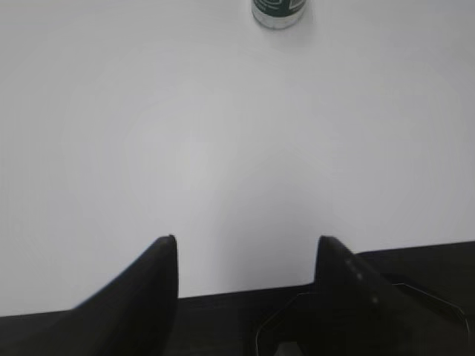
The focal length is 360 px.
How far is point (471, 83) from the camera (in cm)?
39.2
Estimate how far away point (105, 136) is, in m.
0.372
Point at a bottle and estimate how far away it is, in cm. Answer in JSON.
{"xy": [276, 14], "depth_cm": 37.3}
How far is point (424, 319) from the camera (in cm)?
7.3
